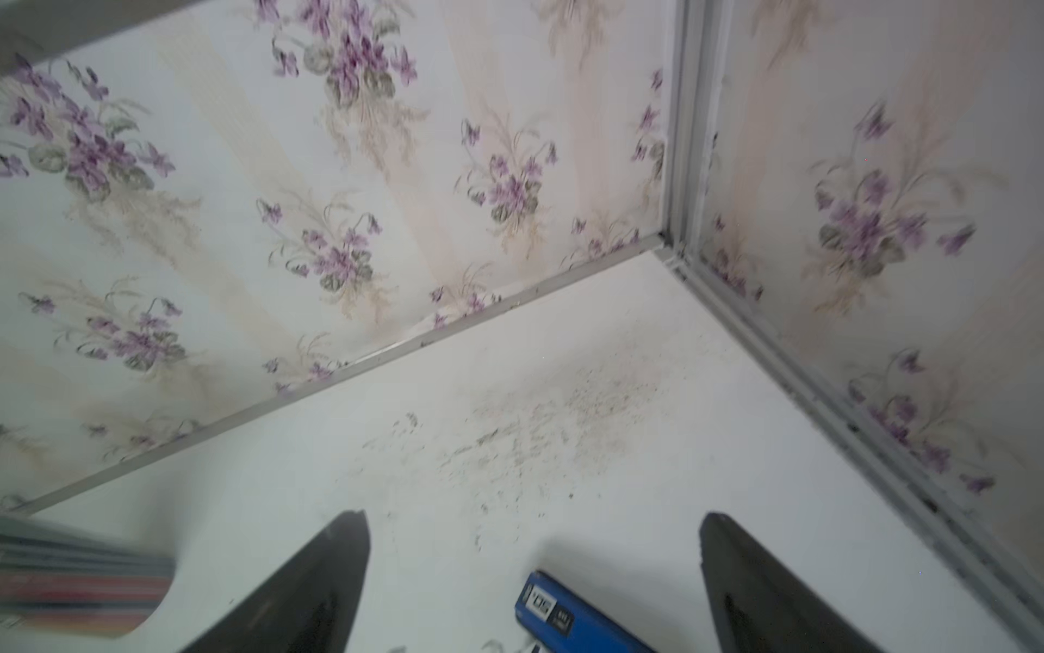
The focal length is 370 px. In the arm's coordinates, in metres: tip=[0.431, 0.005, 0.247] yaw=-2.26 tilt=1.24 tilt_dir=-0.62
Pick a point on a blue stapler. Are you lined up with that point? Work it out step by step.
Blue stapler: pixel (564, 616)
Where the gripper would land, going straight down: (586, 646)
Error right in the picture ≈ -0.013 m
Error up in the picture ≈ 0.014 m
Picture right, in the arm's axes = (cos(yaw), sin(yaw)) = (cos(-2.26), sin(-2.26)) = (-0.636, -0.772)
Picture up, in the arm's axes = (-sin(yaw), cos(yaw)) = (0.772, -0.636)
Move = error right · picture right + error up · picture up = -0.013 · (-0.636, -0.772) + 0.014 · (0.772, -0.636) = (0.019, 0.001) m
New position = tip + move = (0.431, 0.005) + (0.019, 0.001) = (0.450, 0.006) m
Distance to move = √(0.019² + 0.001²) = 0.019 m
Lined up (within 0.02 m)? 0.019 < 0.02, so yes
